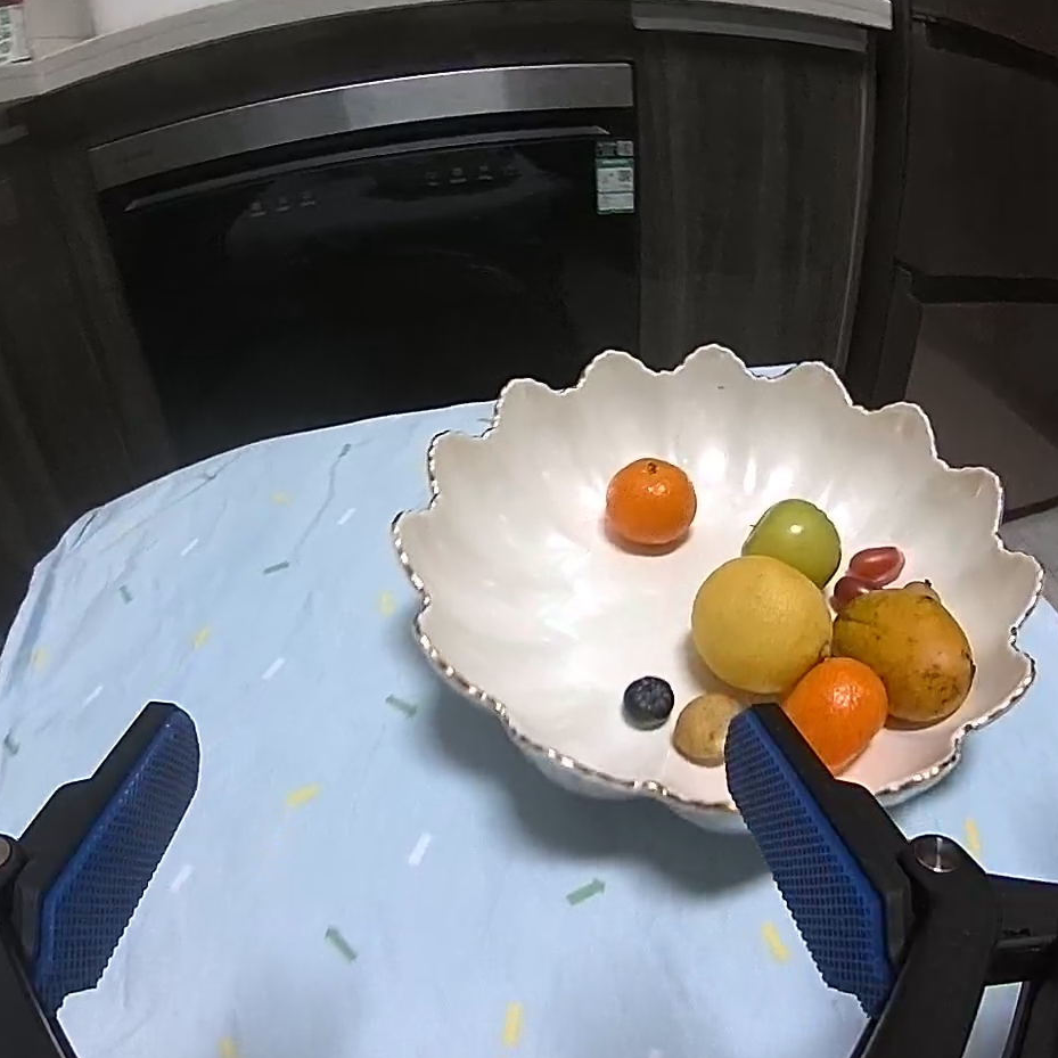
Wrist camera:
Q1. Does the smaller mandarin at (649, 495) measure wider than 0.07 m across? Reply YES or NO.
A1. NO

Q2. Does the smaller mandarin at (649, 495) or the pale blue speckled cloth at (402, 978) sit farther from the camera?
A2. the smaller mandarin

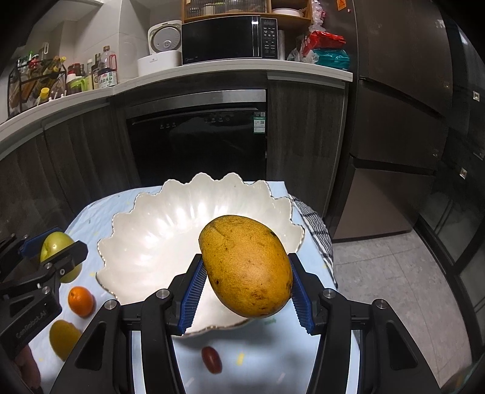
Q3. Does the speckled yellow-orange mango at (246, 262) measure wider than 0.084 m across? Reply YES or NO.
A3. NO

